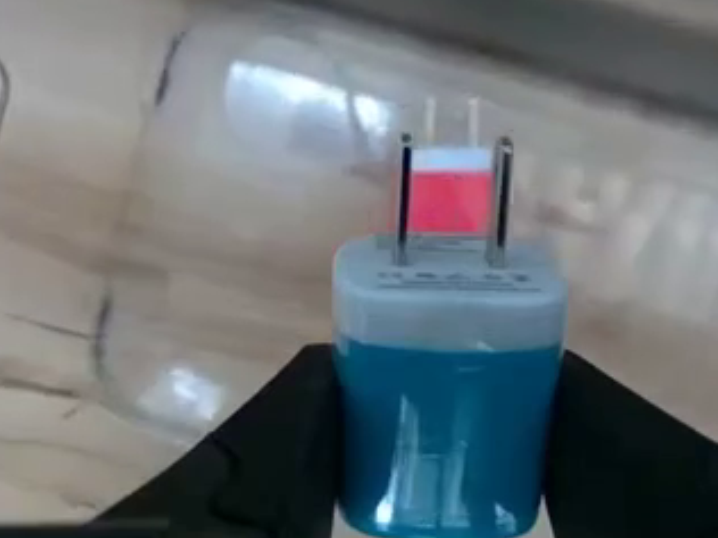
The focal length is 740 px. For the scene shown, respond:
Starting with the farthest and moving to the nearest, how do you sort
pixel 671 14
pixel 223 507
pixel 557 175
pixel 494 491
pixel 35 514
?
pixel 35 514 → pixel 557 175 → pixel 671 14 → pixel 494 491 → pixel 223 507

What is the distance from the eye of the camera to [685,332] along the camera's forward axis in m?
0.237

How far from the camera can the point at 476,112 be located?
0.764ft

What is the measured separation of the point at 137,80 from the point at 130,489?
136 millimetres

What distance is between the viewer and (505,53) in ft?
0.751

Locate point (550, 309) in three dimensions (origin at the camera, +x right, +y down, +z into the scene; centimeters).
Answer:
(2.3, 0.5, 8.9)

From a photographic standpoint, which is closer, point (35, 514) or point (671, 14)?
point (671, 14)

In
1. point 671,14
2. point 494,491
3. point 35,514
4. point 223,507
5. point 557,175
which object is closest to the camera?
point 223,507

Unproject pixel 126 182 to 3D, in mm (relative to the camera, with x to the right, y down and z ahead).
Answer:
(-76, -28, 241)

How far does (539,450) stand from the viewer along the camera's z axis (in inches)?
3.64

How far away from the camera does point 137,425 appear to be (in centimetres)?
24.9

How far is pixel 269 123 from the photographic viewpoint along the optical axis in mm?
237

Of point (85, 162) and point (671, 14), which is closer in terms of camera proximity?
point (671, 14)

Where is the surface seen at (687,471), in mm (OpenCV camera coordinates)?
(30, 19, 68)

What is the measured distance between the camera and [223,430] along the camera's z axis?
0.078 metres

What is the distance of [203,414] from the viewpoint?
0.248m

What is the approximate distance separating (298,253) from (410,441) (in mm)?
155

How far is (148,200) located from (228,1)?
69mm

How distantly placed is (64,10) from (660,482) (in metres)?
0.233

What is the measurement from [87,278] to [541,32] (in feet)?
0.541

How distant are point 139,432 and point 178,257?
0.061 metres

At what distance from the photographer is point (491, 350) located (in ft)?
0.287

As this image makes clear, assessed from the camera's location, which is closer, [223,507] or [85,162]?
[223,507]
